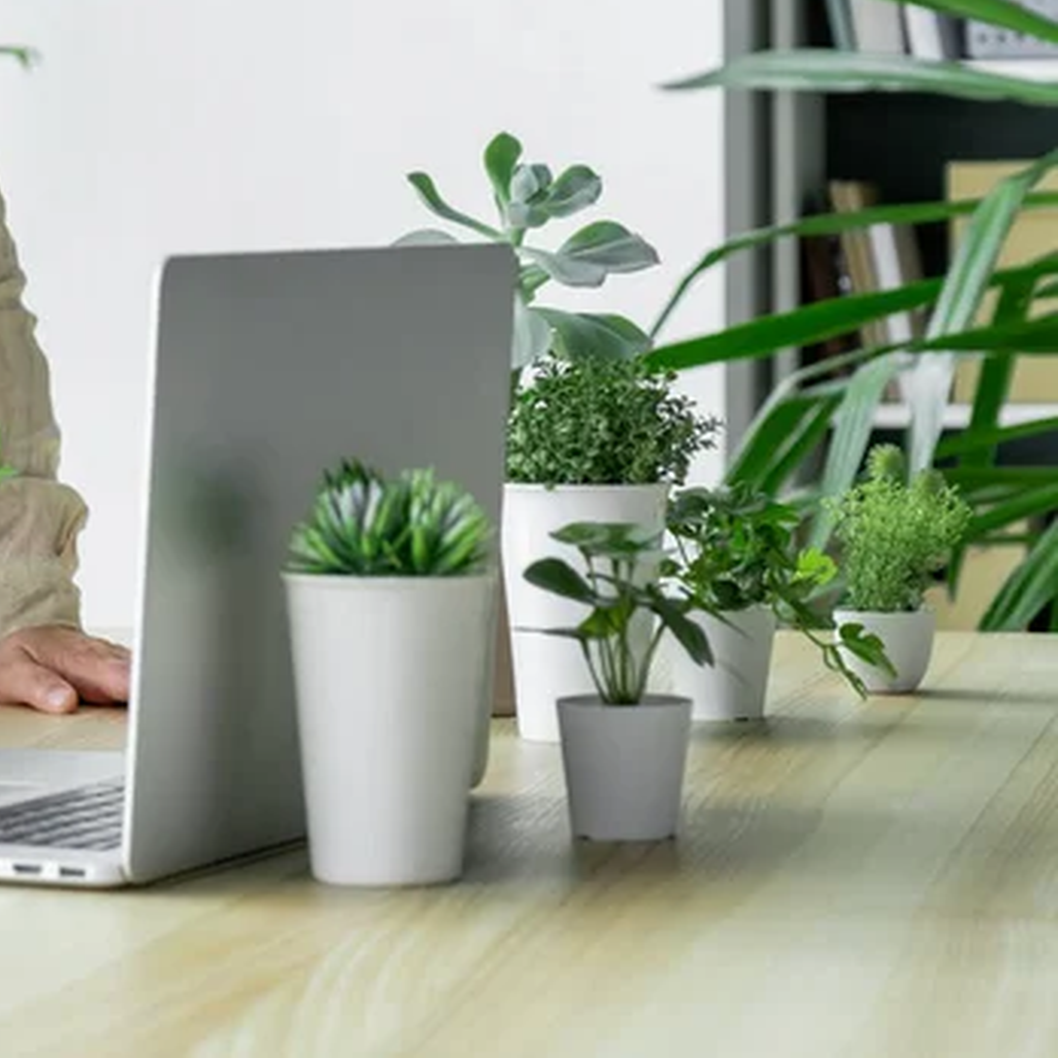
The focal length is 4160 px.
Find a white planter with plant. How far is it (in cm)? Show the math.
Position in the image: (390, 673)
Opposite edges: (387, 886), (393, 481)
Apparent span = sqrt((393 - 387)**2 + (886 - 481)**2) = 405 px
Real span ~ 15.8 cm
Distance = focal length * real span / apparent span = 4160 * 15.8 / 405 = 162.3 cm
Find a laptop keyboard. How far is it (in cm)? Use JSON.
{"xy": [41, 822], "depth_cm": 172.6}
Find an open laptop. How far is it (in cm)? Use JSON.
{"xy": [202, 585], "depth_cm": 163.9}
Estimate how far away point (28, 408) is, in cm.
240.2
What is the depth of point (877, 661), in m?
2.131
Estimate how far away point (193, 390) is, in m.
1.626
